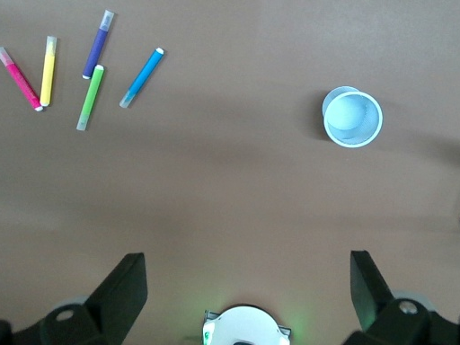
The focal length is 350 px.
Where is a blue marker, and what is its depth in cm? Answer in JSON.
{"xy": [156, 57], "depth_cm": 62.6}
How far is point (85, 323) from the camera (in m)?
0.099
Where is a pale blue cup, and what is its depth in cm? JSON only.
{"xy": [352, 113], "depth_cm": 62.3}
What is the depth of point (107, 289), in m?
0.118
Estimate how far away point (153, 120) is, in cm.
66.2
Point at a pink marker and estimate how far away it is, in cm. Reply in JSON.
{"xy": [14, 71], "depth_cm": 64.6}
